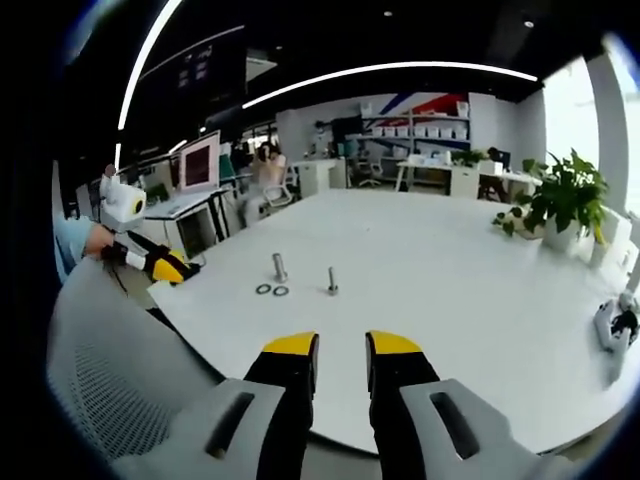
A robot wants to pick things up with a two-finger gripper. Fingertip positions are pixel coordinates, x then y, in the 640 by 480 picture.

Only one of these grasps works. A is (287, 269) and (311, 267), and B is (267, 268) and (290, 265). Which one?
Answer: B

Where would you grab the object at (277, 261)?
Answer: [[269, 271], [287, 261]]

